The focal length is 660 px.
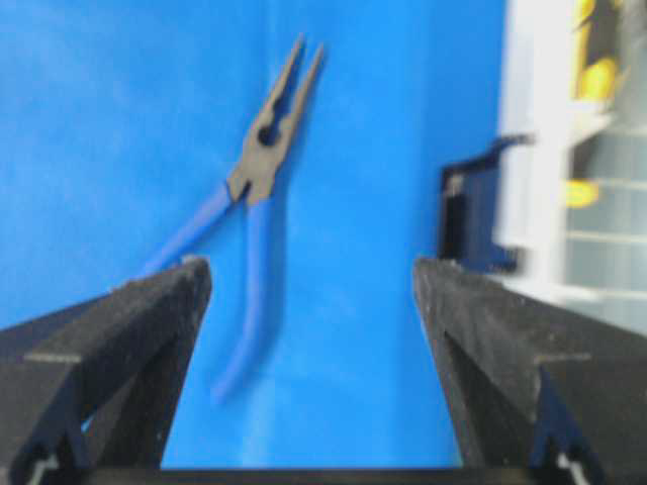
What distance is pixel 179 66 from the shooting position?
288mm

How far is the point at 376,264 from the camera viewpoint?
0.903 ft

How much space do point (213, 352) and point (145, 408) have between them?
0.15 metres

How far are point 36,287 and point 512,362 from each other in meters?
0.23

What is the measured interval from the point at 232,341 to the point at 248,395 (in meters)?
0.02

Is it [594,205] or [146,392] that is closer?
[146,392]

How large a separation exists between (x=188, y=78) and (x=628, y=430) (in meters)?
0.25

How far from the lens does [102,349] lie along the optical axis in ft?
0.33

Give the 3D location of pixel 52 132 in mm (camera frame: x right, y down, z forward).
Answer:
(-118, -52, 289)

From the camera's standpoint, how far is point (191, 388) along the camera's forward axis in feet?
0.90

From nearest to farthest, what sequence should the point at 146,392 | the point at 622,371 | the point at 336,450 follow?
the point at 622,371 < the point at 146,392 < the point at 336,450

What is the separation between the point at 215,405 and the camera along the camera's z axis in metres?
0.27

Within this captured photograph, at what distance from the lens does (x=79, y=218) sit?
28.4 centimetres

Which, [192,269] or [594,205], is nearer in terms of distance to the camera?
[192,269]

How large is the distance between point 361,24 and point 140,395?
212 mm

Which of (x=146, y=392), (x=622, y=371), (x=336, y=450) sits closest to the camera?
(x=622, y=371)

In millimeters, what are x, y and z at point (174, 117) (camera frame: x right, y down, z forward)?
(-63, -58, 286)

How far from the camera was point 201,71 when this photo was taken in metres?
0.29

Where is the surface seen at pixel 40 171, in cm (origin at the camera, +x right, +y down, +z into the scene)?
(-12.2, -3.5, 28.8)

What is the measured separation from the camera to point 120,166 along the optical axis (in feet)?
0.94

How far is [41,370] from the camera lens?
8.4 centimetres

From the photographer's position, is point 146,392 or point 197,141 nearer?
point 146,392

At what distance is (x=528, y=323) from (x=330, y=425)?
17.8 centimetres
